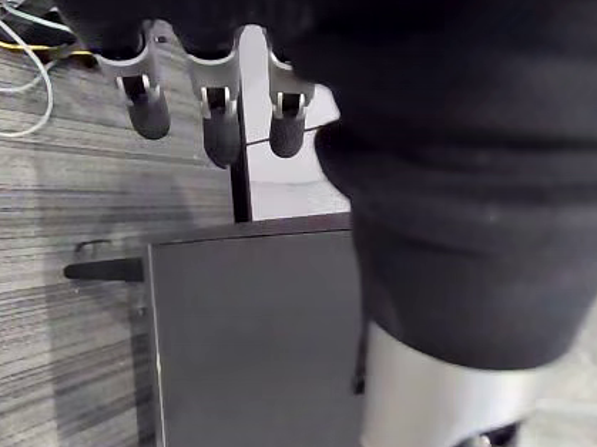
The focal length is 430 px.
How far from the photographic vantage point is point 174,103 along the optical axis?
34.06 inches

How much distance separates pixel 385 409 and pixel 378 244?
3.5cm

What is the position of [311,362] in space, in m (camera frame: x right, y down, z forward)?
(0.011, 0.127, 0.397)

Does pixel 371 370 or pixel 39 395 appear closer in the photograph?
pixel 371 370

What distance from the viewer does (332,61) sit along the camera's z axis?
0.054 metres

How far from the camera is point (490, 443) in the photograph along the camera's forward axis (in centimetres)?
7.8

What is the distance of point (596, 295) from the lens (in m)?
0.066

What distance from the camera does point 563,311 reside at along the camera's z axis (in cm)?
6.4

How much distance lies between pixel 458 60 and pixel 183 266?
0.458m

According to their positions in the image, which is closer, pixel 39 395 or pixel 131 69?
pixel 131 69

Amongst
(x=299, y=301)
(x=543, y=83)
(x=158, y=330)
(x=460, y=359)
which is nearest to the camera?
(x=543, y=83)

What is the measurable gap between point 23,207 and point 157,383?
332mm

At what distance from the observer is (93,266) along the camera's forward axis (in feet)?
2.018

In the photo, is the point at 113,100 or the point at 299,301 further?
the point at 113,100

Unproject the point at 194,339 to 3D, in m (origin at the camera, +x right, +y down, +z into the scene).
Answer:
(-0.116, 0.129, 0.473)

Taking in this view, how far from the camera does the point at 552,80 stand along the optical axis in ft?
0.148

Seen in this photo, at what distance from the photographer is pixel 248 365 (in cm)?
43.4

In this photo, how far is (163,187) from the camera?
83.5 cm

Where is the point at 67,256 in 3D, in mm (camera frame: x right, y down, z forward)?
(-368, 54, 662)

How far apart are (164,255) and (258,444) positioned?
224 mm

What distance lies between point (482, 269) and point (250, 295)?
0.381 metres

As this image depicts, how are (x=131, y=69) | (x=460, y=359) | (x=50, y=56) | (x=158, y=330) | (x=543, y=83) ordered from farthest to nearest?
(x=50, y=56), (x=158, y=330), (x=131, y=69), (x=460, y=359), (x=543, y=83)
